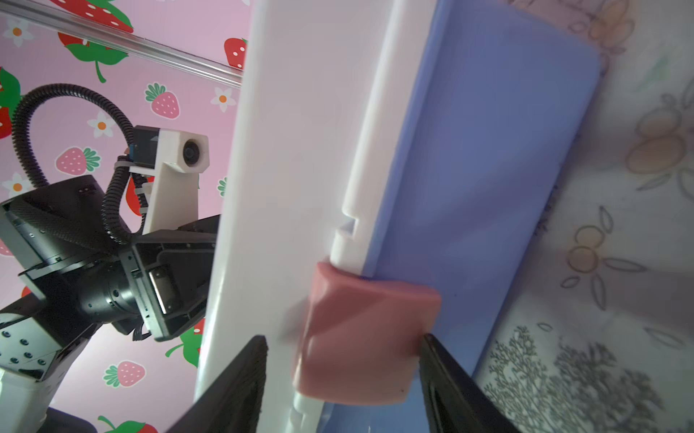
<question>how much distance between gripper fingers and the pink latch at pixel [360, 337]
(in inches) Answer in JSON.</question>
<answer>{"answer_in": 0.5}</answer>
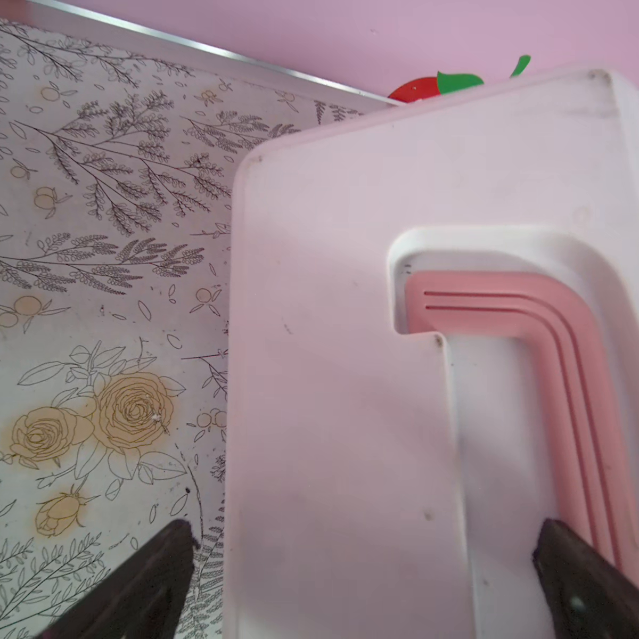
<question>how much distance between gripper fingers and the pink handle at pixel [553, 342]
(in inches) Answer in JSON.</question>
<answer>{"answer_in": 2.9}</answer>
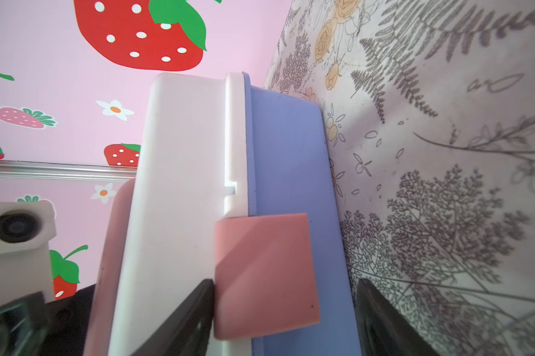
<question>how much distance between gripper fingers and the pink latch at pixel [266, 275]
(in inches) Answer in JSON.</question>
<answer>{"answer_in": 0.4}</answer>
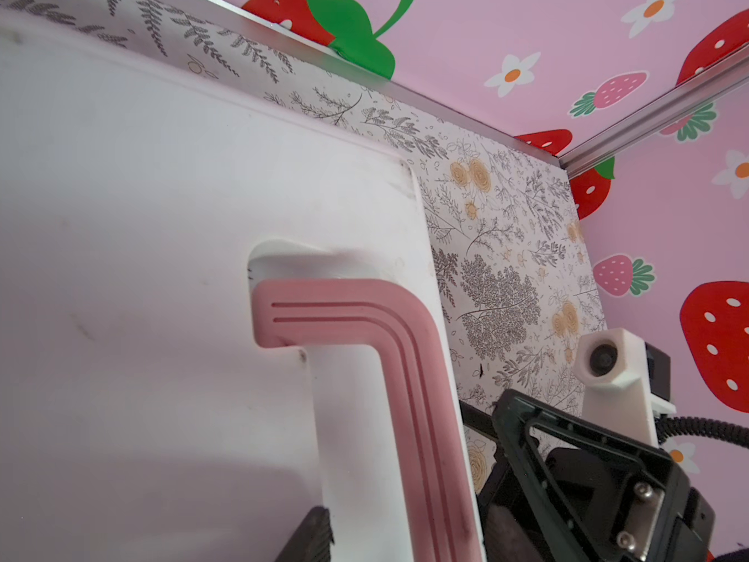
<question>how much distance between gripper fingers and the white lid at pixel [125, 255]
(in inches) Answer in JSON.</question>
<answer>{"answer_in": 3.6}</answer>
